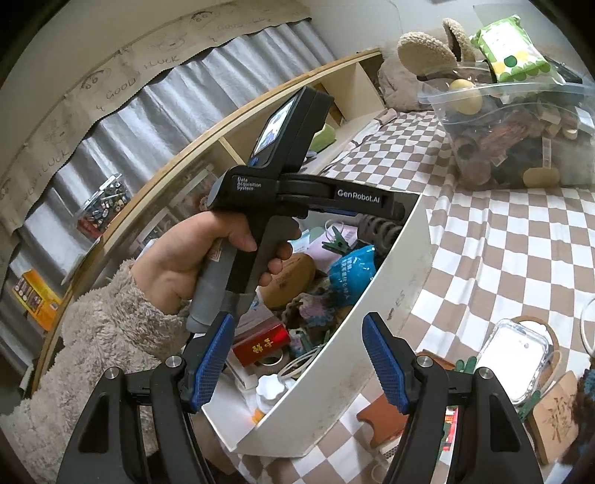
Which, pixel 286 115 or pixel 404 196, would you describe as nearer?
pixel 286 115

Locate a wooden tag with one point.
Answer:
[558,421]

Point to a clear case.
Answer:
(510, 361)

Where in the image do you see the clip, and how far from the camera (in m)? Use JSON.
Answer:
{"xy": [338, 243], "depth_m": 0.316}

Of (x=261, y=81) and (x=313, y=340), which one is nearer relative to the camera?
(x=313, y=340)

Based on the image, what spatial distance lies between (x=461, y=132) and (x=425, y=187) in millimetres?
148

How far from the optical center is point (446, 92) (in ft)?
0.72

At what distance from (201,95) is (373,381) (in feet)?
3.33

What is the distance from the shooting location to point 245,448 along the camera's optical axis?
0.12 m

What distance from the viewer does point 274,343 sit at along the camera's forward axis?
0.682ft

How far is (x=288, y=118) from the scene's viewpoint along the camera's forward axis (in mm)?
140

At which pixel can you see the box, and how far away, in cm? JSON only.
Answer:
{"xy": [347, 357], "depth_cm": 17.8}

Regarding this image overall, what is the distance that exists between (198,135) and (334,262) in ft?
2.46

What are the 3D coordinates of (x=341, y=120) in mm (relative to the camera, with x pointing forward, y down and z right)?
(992, -676, 211)

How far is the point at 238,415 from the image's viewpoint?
0.20m

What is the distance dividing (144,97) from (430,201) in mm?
986

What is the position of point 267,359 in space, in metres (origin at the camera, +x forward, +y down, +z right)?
(0.222, 0.107, -0.033)

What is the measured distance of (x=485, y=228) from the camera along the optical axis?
0.26m

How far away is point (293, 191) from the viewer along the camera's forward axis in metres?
0.14

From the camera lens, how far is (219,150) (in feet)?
1.75

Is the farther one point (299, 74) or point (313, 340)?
point (299, 74)
